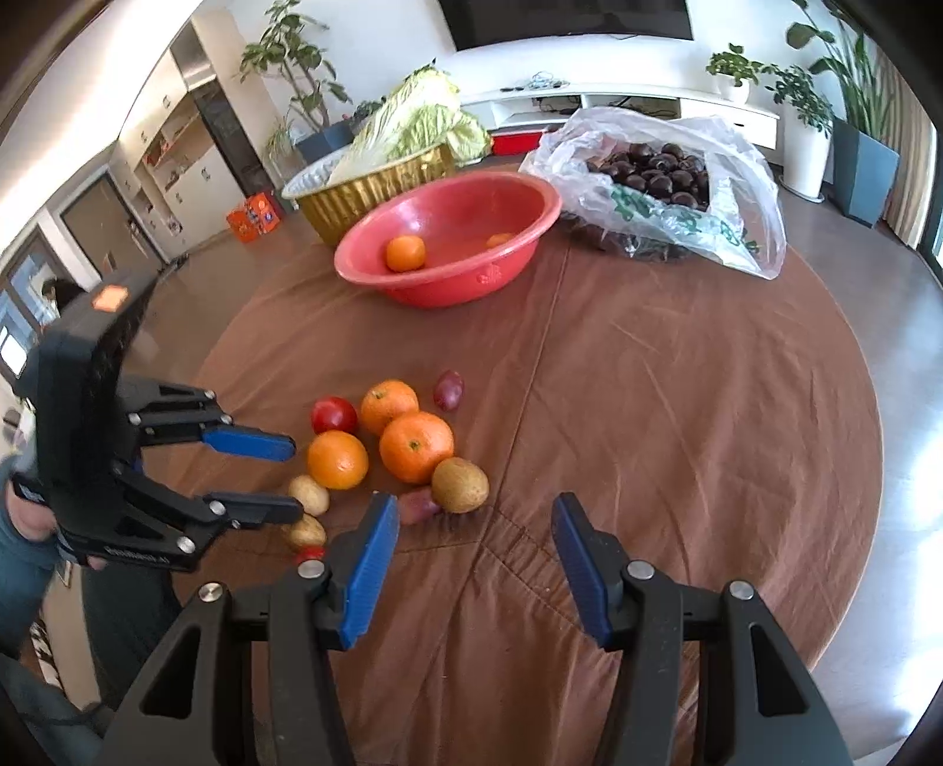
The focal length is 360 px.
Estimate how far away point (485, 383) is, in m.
0.228
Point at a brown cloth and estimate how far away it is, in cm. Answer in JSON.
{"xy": [702, 402], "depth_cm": 18.0}
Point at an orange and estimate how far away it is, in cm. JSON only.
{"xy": [417, 442], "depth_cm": 17.9}
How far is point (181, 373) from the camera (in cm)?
150.0
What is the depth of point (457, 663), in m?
0.136
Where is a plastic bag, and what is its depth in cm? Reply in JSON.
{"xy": [741, 232], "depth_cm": 23.1}
